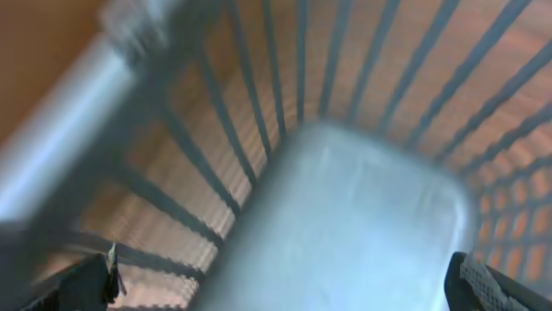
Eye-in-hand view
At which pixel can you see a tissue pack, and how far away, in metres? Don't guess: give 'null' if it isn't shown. null
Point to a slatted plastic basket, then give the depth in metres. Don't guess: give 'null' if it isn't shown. x=362, y=69, 0.33m
